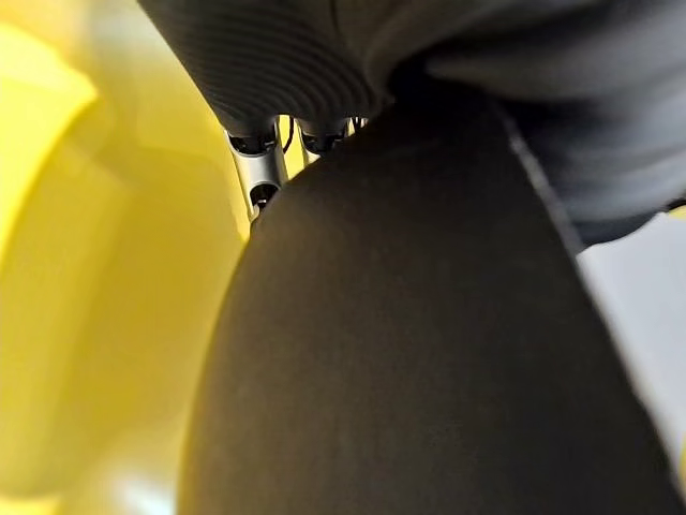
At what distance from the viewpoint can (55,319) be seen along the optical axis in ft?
0.373

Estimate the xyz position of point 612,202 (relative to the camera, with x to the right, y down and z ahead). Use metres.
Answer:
(0.040, -0.011, 0.052)

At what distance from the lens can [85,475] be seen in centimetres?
11.6

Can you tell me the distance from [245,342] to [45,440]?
3.94 inches

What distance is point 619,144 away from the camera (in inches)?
1.76

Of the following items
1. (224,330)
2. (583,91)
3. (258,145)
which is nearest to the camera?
(583,91)

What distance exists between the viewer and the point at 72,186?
119mm

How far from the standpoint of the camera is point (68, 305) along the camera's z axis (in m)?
0.117

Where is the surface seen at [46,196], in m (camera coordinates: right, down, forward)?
(-0.102, -0.027, 0.113)

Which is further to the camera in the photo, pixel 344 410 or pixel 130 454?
pixel 130 454

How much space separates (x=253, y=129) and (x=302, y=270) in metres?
0.056

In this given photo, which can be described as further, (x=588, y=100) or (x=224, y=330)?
(x=224, y=330)

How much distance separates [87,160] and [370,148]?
12.0 cm

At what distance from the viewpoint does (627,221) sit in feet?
0.179

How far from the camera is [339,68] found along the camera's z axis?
0.066m

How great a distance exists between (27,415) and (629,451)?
0.152 metres

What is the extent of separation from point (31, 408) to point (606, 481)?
149 millimetres

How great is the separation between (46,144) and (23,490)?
113 mm

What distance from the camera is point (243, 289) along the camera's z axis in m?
0.072

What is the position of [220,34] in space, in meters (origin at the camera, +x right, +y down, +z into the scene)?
(-0.024, -0.045, 0.063)

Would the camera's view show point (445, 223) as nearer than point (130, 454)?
Yes

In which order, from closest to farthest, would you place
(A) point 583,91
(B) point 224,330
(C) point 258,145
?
(A) point 583,91
(B) point 224,330
(C) point 258,145

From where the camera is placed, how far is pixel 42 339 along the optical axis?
11.0 centimetres
